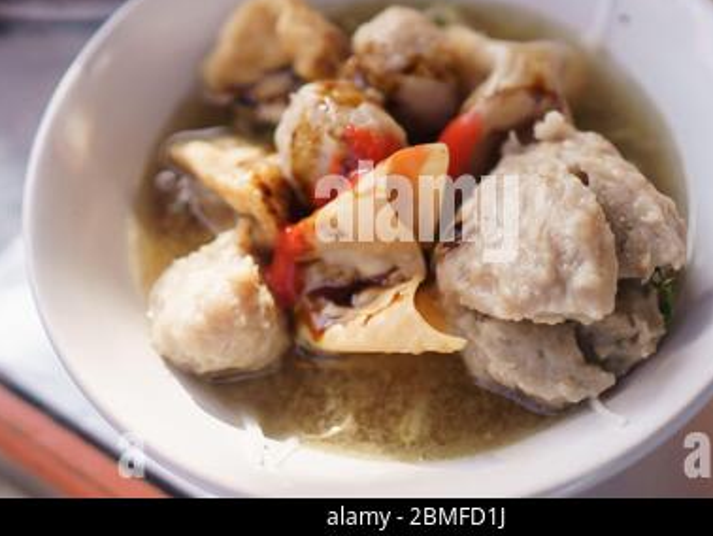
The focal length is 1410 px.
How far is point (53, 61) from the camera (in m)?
0.476
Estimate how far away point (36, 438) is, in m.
0.371
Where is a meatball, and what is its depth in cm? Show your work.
Location: (534, 246)
Edge pixels: (436, 253), (613, 244)
Span in pixels = sqrt((613 - 436)^2 + (253 - 244)^2) = 177 px
Physical span: about 4.0 cm
Depth = focal length * physical span / span in pixels = 1410 * 4.0 / 177 = 31.9 cm
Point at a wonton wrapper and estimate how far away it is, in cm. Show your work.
Location: (383, 257)
Edge pixels: (370, 351), (398, 151)
Span in pixels = sqrt((398 - 370)^2 + (351 - 151)^2) = 202 px
Physical span: about 4.9 cm
Depth = focal length * physical span / span in pixels = 1410 * 4.9 / 202 = 34.2 cm
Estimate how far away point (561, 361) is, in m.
0.329
